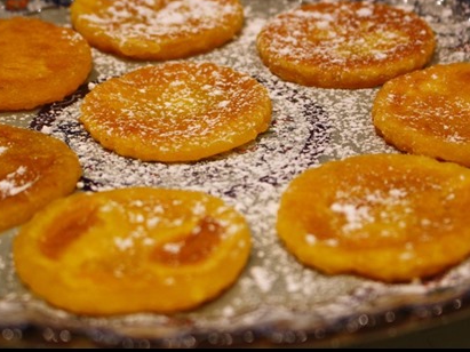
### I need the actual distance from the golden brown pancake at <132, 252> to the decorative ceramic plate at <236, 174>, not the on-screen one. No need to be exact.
6 cm

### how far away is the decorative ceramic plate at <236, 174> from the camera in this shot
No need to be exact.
44 cm

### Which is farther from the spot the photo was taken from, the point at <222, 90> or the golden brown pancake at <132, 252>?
the point at <222, 90>

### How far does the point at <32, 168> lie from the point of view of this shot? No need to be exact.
43 cm

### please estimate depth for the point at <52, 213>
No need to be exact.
41 cm

